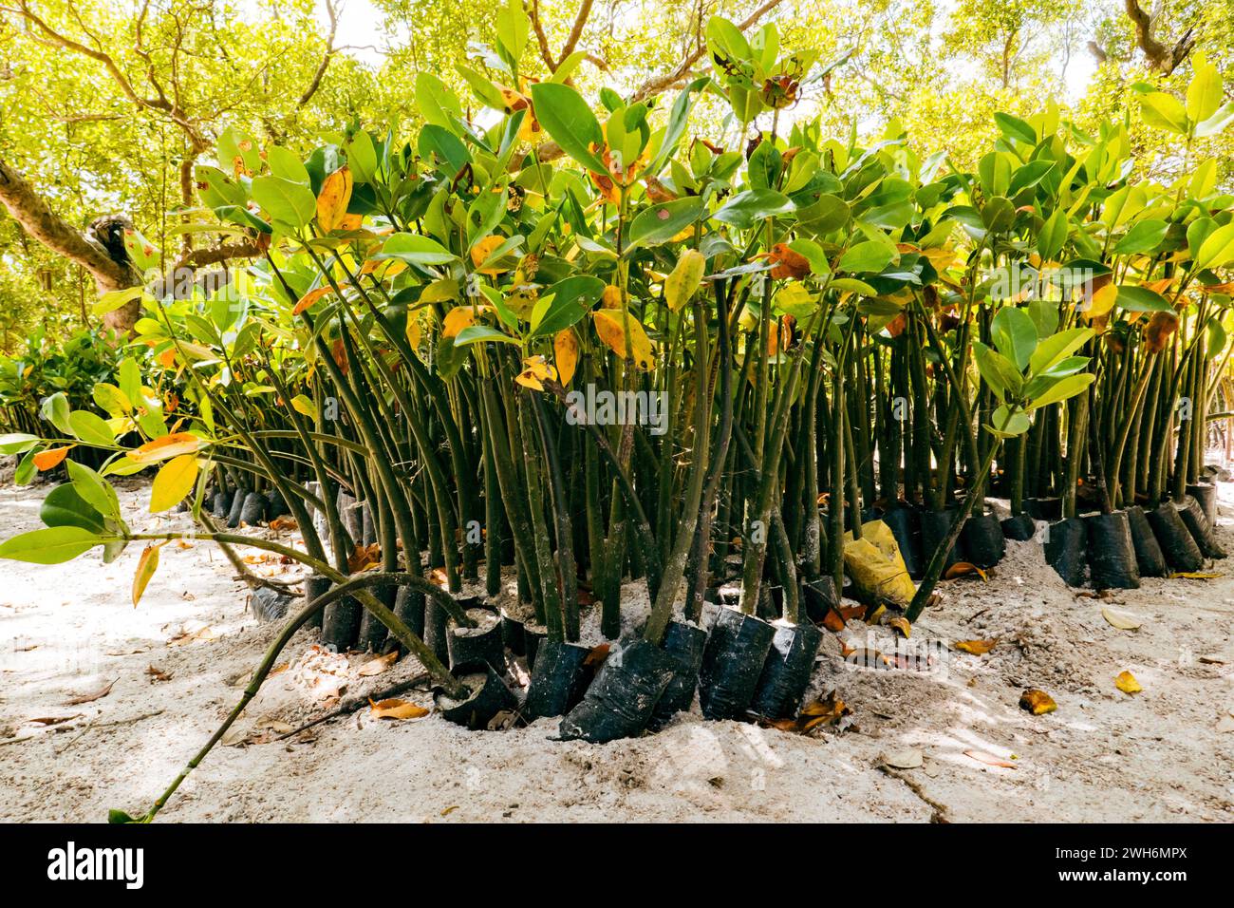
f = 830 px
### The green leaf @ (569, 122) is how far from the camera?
92.8 centimeters.

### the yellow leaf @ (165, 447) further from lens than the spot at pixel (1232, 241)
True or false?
False.

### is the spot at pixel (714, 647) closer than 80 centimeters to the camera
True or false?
False.

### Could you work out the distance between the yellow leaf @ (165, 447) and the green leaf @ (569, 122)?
59.1 centimeters.

